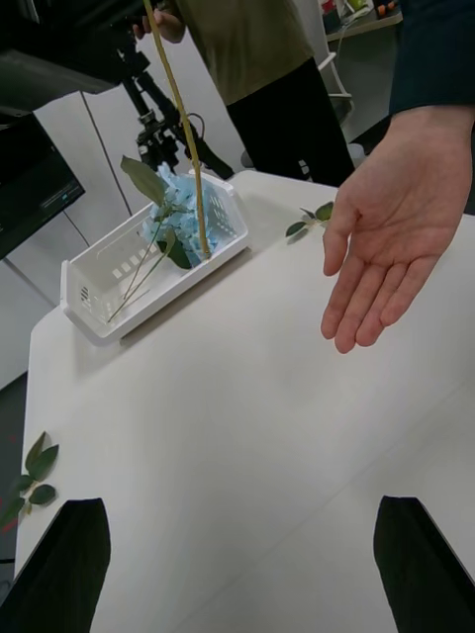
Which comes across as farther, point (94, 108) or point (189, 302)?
point (94, 108)

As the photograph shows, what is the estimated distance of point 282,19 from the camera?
104.5 cm

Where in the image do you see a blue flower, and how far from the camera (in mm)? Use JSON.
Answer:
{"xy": [178, 213], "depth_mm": 795}

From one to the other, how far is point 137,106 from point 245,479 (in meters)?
1.047

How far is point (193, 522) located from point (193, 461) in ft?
0.228

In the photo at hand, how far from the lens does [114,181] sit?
217.1 centimetres

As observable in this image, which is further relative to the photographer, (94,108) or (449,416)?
(94,108)

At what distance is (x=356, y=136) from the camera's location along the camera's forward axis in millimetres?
2609

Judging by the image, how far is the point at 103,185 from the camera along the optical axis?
216.3 cm

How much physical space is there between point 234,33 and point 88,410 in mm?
1080

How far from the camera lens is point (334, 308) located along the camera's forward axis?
12.10 inches

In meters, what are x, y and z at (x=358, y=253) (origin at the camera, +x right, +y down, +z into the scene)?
(0.096, -0.049, 0.295)

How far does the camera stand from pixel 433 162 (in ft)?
0.817

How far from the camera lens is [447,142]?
246 mm

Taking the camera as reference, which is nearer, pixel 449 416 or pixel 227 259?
pixel 449 416

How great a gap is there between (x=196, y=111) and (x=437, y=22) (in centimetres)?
219.1

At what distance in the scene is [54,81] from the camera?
23.4 cm

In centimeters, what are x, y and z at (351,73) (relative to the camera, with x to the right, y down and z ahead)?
(73.9, -151.7, 238.7)
